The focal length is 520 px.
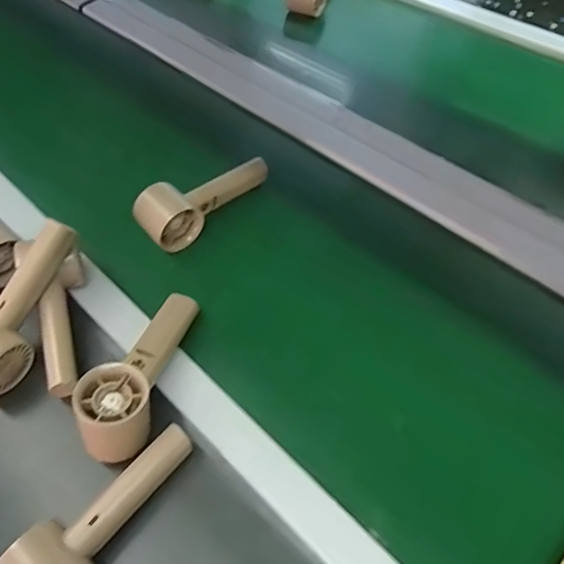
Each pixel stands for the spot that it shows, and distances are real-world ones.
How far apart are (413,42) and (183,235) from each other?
2.434ft

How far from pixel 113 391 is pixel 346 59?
2.862ft

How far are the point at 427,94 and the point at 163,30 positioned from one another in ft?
1.89

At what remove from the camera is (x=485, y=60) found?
1.06 metres

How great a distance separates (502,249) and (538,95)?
1.897 ft

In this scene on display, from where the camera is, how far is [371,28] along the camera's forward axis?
1007 millimetres

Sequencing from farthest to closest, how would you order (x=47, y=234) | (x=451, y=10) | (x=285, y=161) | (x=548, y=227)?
(x=451, y=10) > (x=285, y=161) > (x=548, y=227) > (x=47, y=234)

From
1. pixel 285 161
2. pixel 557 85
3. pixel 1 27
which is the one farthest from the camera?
pixel 557 85

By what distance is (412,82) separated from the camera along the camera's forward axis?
3.637 ft

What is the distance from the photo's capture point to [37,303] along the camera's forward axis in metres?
0.48

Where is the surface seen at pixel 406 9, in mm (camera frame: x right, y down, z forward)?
(238, -523, 983)

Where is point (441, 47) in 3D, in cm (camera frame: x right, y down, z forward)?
(32.0, -47.6, 104.9)

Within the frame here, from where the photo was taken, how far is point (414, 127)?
1.17 m

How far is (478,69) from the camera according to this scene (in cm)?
107.8

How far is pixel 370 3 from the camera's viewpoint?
966 millimetres

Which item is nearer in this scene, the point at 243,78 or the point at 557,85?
the point at 243,78

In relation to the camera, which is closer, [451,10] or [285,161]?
[285,161]

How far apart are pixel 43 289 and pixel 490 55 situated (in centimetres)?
98.0

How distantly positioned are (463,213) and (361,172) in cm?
14.1

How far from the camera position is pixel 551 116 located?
3.602 feet

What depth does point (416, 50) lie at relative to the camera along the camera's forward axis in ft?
3.46

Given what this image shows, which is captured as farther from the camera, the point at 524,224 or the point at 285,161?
the point at 285,161

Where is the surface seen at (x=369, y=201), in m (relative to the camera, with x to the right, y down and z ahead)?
(0.119, -0.112, 0.723)
